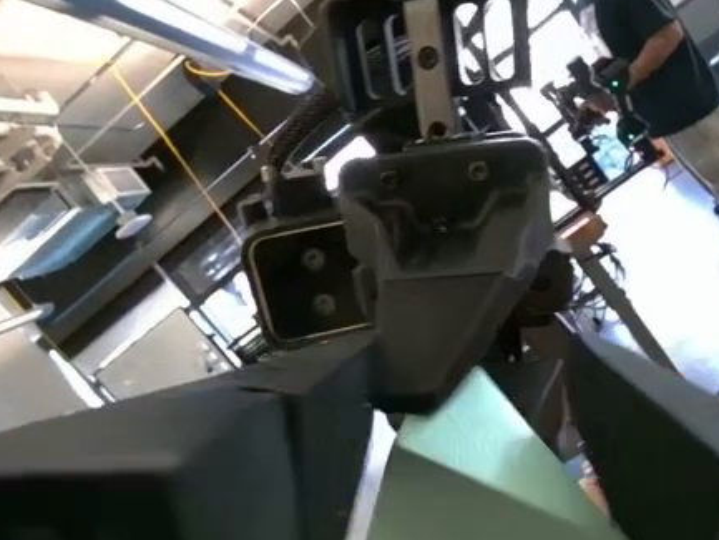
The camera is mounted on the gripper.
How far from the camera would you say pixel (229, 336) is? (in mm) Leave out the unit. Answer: 4585
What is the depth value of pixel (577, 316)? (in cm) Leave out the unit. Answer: 269.1
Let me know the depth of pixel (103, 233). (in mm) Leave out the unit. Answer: 4632
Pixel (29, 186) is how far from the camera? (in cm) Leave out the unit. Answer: 394.8
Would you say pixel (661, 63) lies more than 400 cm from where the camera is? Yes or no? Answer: no
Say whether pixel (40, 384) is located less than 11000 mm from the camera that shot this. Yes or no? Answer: yes
